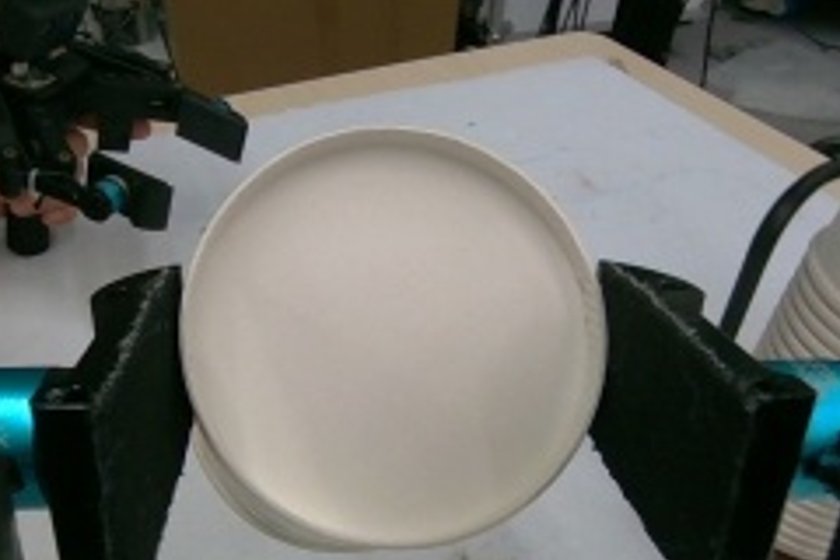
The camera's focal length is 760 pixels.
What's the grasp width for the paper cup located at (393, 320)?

The span of the paper cup located at (393, 320) from edge to edge is 5.4 cm.

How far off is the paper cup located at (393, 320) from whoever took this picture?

The paper cup located at (393, 320) lies at roughly 10.0 cm from the camera.

